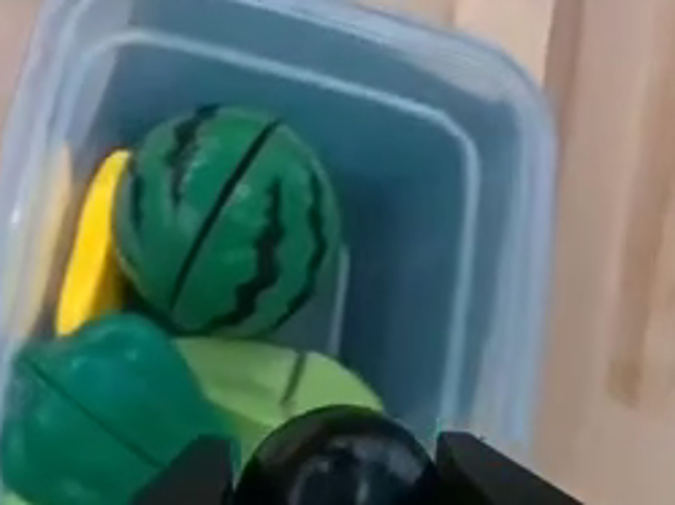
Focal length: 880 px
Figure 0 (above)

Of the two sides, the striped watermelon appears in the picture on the left.
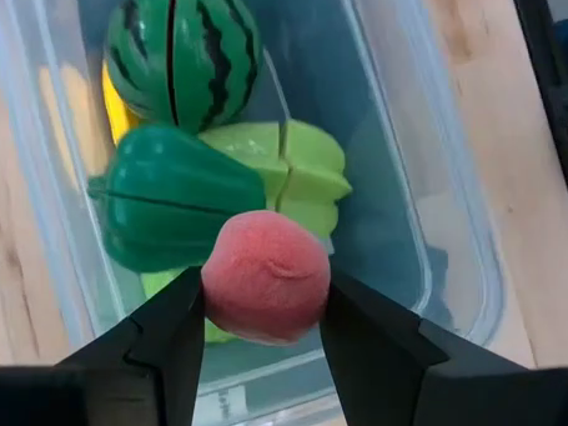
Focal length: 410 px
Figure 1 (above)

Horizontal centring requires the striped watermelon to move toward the right.
